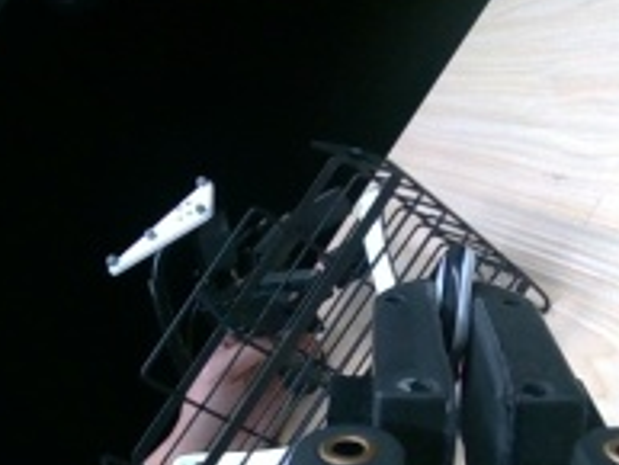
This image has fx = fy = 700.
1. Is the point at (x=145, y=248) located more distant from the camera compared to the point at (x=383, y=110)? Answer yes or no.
No.
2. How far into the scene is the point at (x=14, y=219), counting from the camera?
111.1 centimeters.
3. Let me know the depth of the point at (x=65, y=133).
110.6 centimeters.
